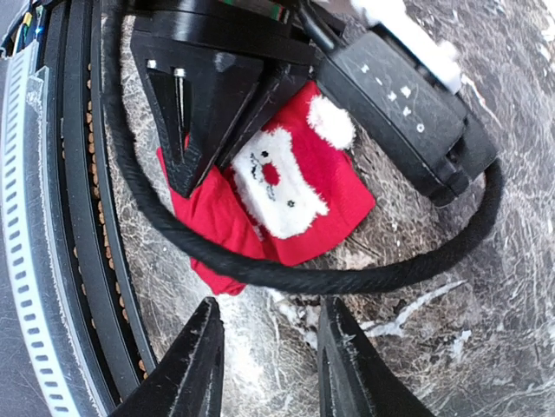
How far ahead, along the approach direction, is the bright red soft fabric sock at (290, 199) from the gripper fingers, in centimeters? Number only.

7.4

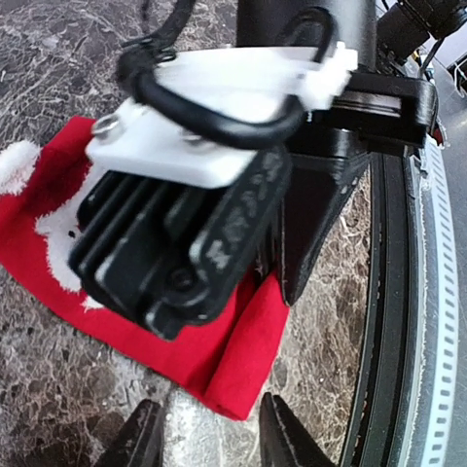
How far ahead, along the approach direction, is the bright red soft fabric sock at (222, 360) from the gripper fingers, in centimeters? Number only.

3.9

